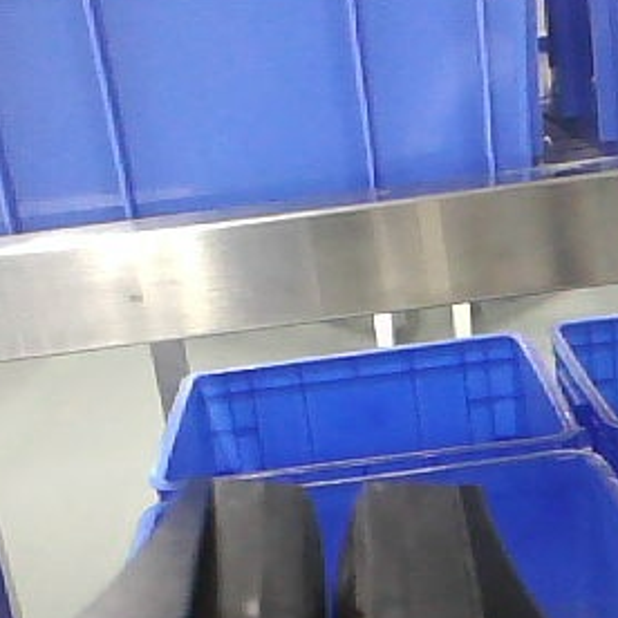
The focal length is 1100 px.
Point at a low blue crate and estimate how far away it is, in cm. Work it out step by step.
Position in the image: (457, 399)
Endpoints: (165, 438), (556, 387)
Apparent size = √((556 - 165)² + (438 - 387)²) = 394 px
Actual size ≈ 44.8 cm
Distance = focal length · actual size / apparent size = 1100 · 44.8 / 394 = 125.1 cm
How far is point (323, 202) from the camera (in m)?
0.58
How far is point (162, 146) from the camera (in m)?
0.60
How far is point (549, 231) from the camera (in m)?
0.55
